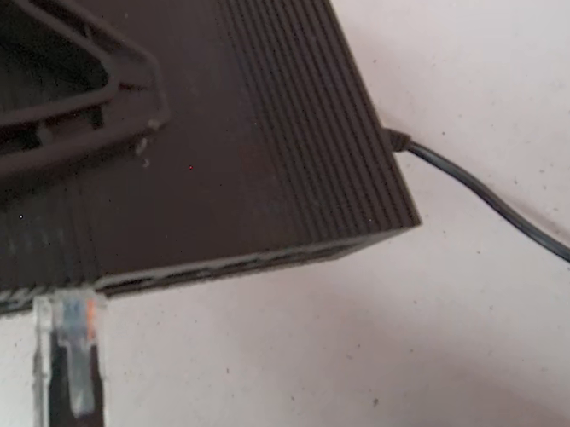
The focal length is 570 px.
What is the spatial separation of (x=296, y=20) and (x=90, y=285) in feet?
0.299

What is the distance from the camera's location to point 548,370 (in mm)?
248

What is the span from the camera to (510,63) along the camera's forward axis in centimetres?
29.4

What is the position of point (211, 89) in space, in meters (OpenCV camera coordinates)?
(-0.016, -0.025, 0.126)

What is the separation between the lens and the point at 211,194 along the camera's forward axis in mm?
117

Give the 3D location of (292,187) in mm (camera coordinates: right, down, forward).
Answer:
(0, -5, 133)

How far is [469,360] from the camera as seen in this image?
0.243m

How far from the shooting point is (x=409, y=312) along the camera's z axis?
24.4cm

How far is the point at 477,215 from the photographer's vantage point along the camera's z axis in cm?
26.4

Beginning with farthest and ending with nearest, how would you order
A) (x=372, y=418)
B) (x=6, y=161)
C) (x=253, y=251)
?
(x=372, y=418) → (x=253, y=251) → (x=6, y=161)

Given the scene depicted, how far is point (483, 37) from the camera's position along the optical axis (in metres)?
0.297

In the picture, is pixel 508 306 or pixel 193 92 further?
pixel 508 306

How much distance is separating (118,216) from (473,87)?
0.219 metres

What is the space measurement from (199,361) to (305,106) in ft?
0.367

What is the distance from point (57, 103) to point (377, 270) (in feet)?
0.581

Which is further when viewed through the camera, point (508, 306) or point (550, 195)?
point (550, 195)

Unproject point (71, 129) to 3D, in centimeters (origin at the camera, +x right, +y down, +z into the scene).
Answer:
(-3.5, -1.3, 9.2)

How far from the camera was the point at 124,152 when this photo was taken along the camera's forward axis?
0.104 metres

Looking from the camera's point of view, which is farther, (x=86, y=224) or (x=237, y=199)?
(x=237, y=199)

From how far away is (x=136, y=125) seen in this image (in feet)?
0.332

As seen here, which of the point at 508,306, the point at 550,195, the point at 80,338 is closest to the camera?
the point at 80,338

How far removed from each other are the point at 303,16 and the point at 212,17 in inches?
1.20
